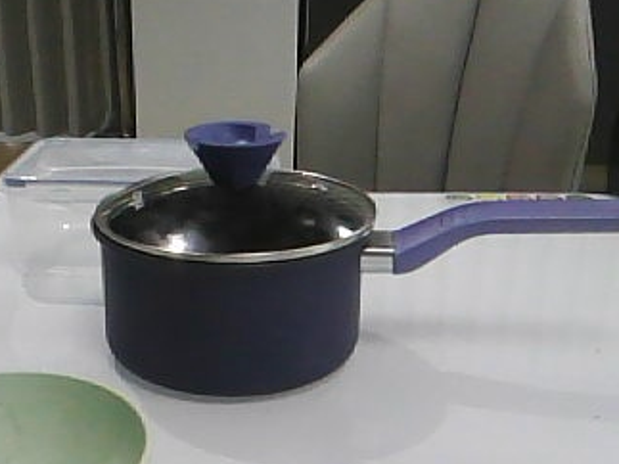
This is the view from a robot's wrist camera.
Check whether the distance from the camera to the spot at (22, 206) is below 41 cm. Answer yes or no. No.
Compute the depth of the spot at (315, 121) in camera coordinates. Approximately 157.3 cm.
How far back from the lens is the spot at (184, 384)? Approximately 52.9 cm.
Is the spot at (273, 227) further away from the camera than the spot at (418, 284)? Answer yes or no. No.
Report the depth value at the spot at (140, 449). Approximately 39.9 cm.
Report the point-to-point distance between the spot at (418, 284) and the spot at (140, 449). Approximately 34.7 cm.
